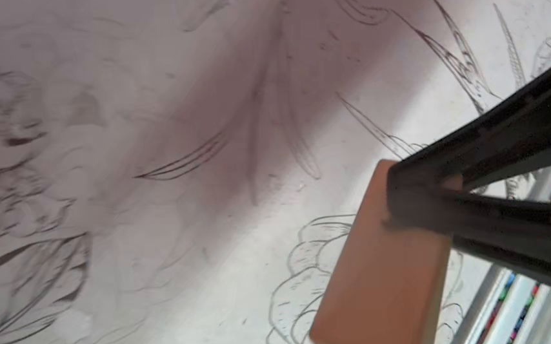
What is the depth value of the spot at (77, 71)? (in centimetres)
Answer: 16.5
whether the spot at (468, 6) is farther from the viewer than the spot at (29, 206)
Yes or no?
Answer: Yes
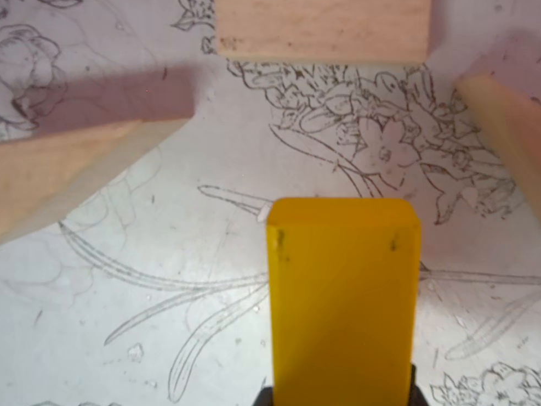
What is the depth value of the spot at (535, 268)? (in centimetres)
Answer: 11.1
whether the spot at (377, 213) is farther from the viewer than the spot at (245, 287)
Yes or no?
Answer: No
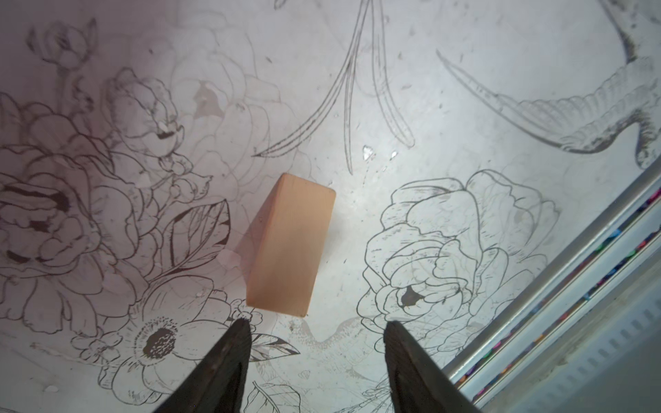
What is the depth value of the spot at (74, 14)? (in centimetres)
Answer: 8.4
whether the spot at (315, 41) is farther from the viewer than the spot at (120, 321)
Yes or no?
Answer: No
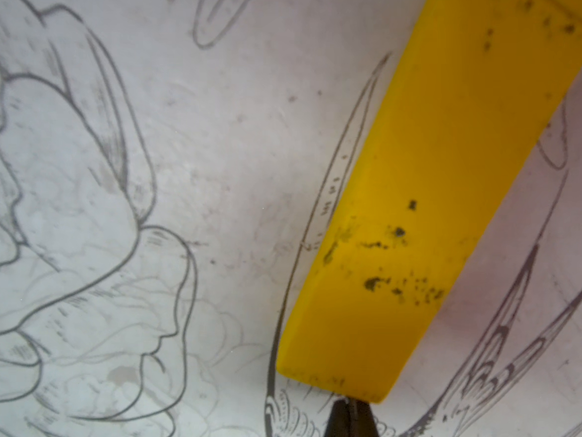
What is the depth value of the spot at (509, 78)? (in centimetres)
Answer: 5.7
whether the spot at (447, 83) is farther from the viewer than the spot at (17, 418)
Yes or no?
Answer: No
